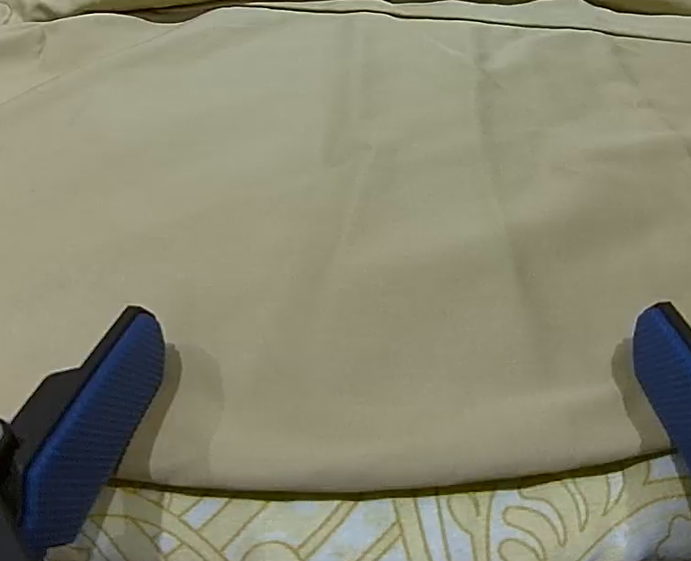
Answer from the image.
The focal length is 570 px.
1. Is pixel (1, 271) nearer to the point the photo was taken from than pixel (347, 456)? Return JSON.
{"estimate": false}
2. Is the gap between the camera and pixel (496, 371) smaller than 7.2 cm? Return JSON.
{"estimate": false}
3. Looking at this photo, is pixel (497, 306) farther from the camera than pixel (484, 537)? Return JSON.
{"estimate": true}
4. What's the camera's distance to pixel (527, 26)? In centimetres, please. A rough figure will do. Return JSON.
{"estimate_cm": 20}
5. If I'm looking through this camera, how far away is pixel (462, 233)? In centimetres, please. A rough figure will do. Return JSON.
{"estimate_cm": 13}
